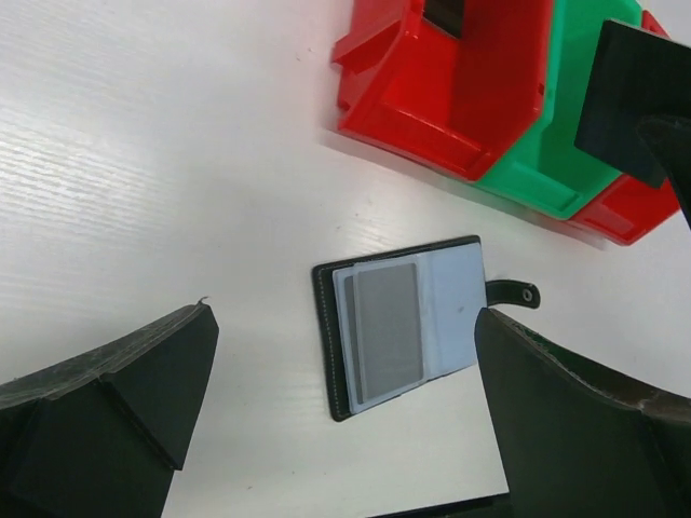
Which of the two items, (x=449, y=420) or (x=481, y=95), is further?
(x=449, y=420)

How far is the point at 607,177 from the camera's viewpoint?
1.211 ft

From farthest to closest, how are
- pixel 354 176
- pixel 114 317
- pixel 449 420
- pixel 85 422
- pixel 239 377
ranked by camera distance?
pixel 449 420, pixel 354 176, pixel 239 377, pixel 114 317, pixel 85 422

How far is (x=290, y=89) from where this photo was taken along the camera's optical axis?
288 mm

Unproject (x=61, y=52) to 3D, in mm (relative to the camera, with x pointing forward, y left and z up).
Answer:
(220, 132, 96)

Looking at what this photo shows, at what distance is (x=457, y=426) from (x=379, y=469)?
3.20 inches

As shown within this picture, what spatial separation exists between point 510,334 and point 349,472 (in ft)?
0.783

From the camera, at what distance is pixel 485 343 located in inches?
5.34

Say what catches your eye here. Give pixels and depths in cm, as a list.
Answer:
- black card (645,92): 21.8 cm
- grey card (389,329): 32.0 cm

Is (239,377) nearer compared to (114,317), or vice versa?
(114,317)

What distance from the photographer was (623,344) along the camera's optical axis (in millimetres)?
526

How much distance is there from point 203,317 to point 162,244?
12.1 cm

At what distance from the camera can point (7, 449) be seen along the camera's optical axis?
2.52 inches

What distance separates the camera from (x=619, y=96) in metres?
0.228

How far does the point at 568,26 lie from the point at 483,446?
36.2 cm

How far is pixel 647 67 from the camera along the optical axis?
209mm

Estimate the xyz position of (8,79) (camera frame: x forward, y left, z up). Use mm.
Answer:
(209, 149, 79)

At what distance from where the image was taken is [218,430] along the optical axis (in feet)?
0.864
